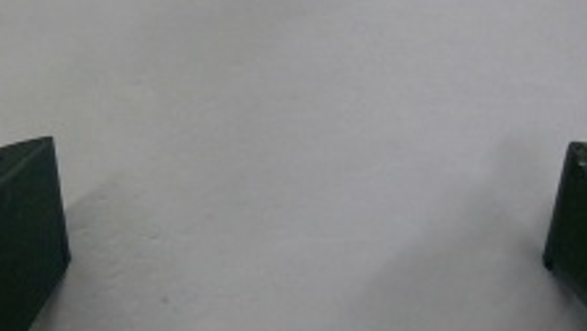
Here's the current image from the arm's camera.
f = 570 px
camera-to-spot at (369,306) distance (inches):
3.9
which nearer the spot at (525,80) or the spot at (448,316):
spot at (448,316)
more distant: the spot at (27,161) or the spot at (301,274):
spot at (301,274)
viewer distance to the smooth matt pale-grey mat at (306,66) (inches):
4.7
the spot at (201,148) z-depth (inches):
4.3
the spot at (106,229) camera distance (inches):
4.0
